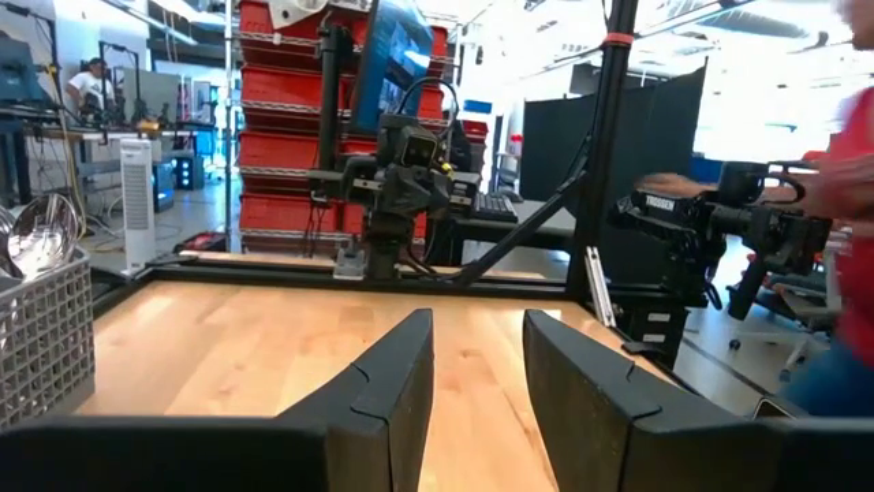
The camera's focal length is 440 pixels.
* **the basket at x=47, y=319 left or right of hand:** Left.
* **fingertip approach distance the basket at x=47, y=319:** 20 cm.
